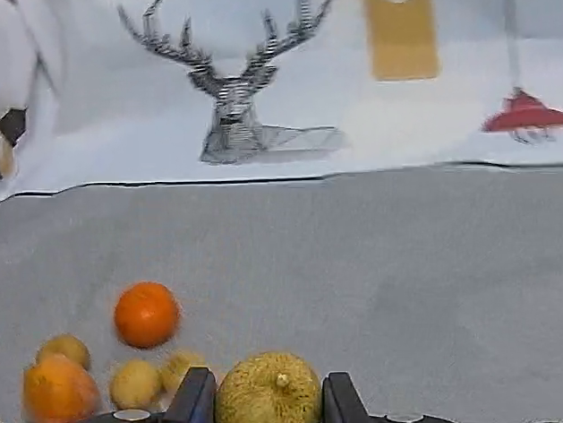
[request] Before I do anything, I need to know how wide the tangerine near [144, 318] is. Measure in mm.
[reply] about 38 millimetres
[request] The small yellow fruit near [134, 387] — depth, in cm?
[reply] about 33.0 centimetres
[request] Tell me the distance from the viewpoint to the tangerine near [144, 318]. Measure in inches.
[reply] about 14.5 inches
